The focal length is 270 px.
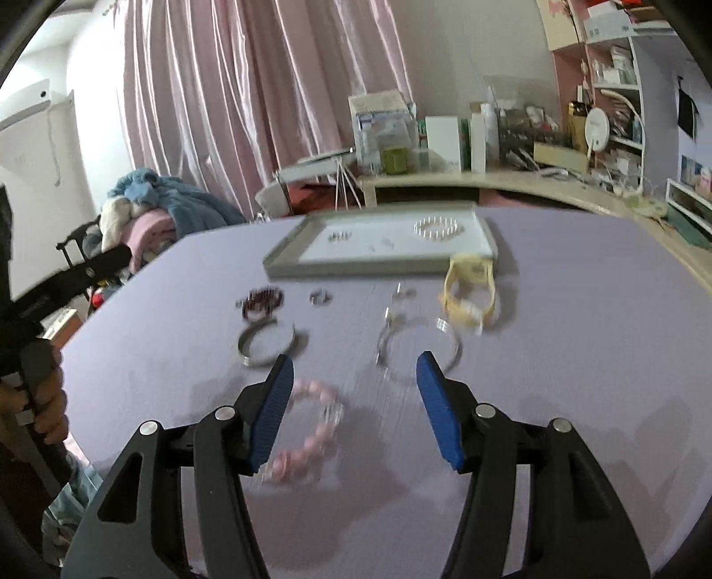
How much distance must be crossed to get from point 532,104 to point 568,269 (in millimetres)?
1015

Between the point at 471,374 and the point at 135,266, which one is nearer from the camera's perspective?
the point at 471,374

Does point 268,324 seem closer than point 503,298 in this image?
No

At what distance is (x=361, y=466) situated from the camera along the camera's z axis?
14.9 centimetres

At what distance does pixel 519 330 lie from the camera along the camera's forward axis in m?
0.216

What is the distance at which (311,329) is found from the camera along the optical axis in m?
0.270

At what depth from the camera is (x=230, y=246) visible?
522 mm

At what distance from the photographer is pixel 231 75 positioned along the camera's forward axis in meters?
0.862

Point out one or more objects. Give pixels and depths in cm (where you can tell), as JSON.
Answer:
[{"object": "thin wire hoop", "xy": [418, 350]}, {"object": "tray", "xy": [285, 261]}, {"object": "pink bead bracelet", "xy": [307, 430]}, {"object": "cream-yellow watch", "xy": [470, 294], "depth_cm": 27.1}]

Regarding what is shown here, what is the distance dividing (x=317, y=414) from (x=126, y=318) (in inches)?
16.76

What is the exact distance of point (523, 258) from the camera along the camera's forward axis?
12.19 inches

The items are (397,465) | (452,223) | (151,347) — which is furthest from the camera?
(452,223)

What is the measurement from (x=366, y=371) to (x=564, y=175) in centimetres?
95.1

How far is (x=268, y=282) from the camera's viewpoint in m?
0.366

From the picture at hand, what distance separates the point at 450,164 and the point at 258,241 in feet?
2.128

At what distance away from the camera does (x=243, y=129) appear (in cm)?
103.4

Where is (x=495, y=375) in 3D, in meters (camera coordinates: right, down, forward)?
(0.108, 0.066, 0.186)

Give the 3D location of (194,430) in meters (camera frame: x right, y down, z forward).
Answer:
(-0.047, 0.042, 0.063)
